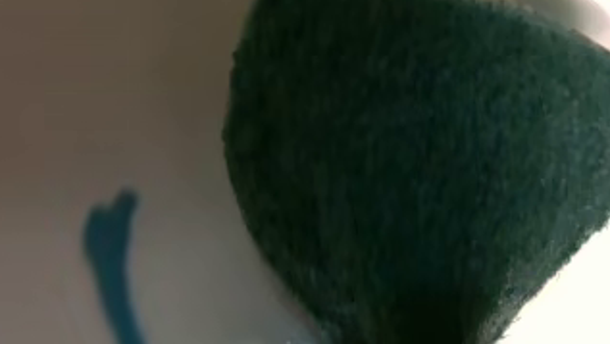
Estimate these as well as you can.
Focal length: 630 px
Please determine how far apart the surface at (6, 177) and the green sponge at (433, 158) are. Roughly is fine.
about 0.07 m

How far is the green sponge at (433, 158) from me, looking through this camera? Roughly is fine.
about 0.08 m

Where along the depth axis is the surface at (495, 73), counting from the camera? Roughly is fine.
about 0.08 m

I'm wondering how far the surface at (339, 66) is from the surface at (495, 73). Roughly is fine.
about 0.02 m

Judge whether the surface at (453, 337) lies more than 0.06 m away from the camera.
yes

Depth of the surface at (6, 177) from the viewer? Roughly is fine.
about 0.10 m

What distance separates the surface at (399, 135) from the surface at (453, 337)? Roughly is fine.
about 0.03 m

